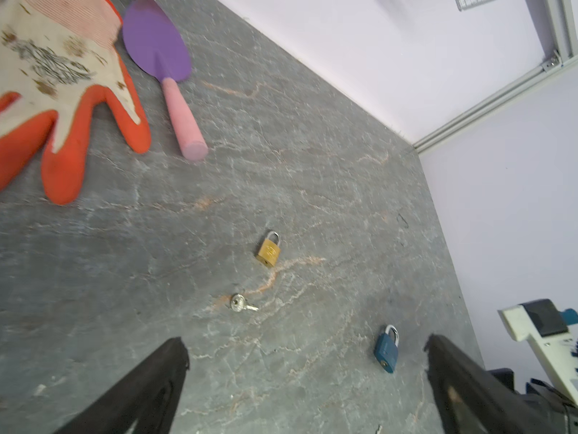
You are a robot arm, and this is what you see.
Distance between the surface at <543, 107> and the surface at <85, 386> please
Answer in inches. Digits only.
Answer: 38.8
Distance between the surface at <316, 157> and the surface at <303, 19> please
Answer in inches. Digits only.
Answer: 10.7
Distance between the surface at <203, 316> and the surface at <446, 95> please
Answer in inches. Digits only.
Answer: 31.7
